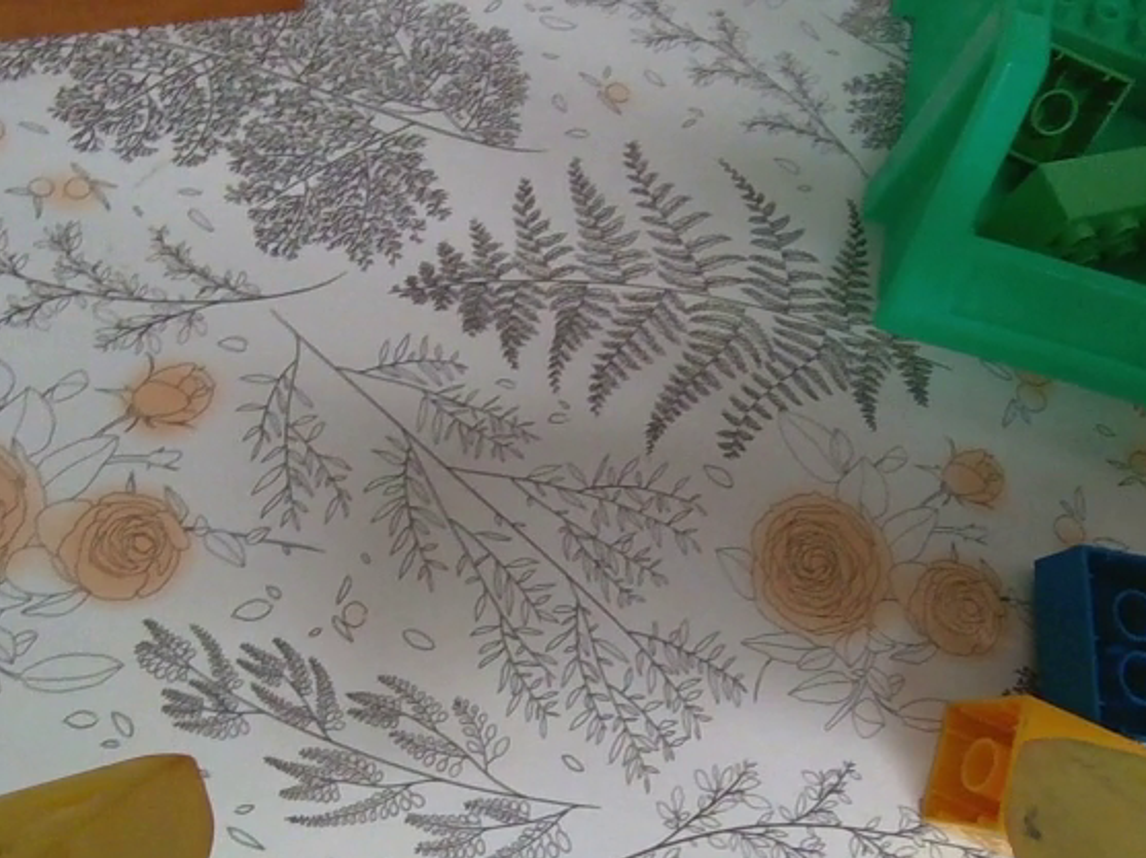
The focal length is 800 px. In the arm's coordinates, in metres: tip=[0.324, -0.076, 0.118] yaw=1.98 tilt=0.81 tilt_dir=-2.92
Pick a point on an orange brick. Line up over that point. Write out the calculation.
Orange brick: at (986, 764)
Where the gripper would land: (522, 785)
Gap right in the image ≈ 0.109 m
Gap up in the image ≈ 0.003 m
Image right, in the arm's axes = (cos(yaw), sin(yaw)) = (cos(1.98), sin(1.98)) = (-0.398, 0.917)
Image up, in the arm's axes = (-sin(yaw), cos(yaw)) = (-0.917, -0.398)
Move = gap right · image right + gap up · image up = 0.109 · (-0.398, 0.917) + 0.003 · (-0.917, -0.398) = (-0.046, 0.099) m
Goal = tip + move = (0.324, -0.076) + (-0.046, 0.099) = (0.278, 0.023) m
Distance to move = √((-0.046)² + 0.099²) = 0.109 m
Already lined up (within 0.02 m)? 0.109 ≥ 0.02, so no
